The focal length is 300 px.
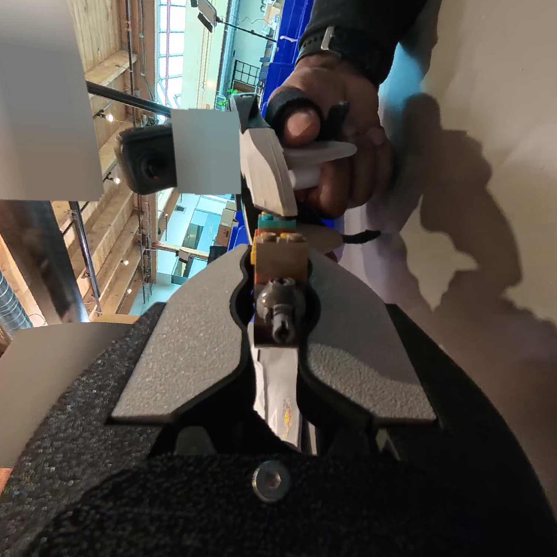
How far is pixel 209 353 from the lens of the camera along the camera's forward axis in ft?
0.249

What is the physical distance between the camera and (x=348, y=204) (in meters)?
0.222

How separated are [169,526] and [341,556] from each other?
2.5cm

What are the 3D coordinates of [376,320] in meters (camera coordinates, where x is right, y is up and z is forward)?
(0.029, -0.012, 0.087)

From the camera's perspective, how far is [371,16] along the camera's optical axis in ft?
0.736

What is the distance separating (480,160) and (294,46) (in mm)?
893

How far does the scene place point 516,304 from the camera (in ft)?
0.386

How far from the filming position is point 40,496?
0.165 ft

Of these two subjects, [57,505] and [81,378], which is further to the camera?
[81,378]

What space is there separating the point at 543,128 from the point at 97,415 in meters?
0.181

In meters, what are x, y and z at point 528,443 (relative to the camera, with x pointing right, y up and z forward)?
(0.085, -0.056, 0.103)

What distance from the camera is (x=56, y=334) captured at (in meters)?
0.693

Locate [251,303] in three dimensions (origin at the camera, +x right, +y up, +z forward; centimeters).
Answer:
(-0.9, -0.9, 10.8)

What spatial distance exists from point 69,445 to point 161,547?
2.8 centimetres

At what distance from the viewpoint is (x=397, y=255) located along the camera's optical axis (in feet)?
0.667

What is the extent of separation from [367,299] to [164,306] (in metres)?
0.063

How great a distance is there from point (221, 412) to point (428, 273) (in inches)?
5.69

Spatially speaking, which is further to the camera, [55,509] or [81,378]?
[81,378]

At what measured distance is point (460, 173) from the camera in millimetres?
163

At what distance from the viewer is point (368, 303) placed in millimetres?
94
